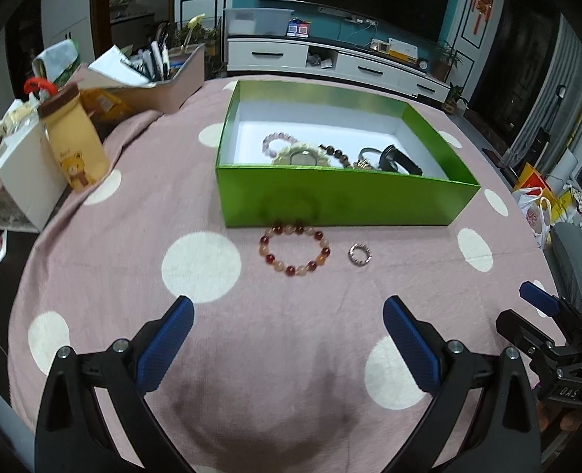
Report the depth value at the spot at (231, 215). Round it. 20 centimeters
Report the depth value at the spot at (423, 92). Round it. 160 centimeters
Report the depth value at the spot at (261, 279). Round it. 19 centimeters
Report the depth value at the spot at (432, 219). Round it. 24 centimeters
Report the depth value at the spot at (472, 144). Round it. 45 centimeters
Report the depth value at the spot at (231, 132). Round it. 24 centimeters
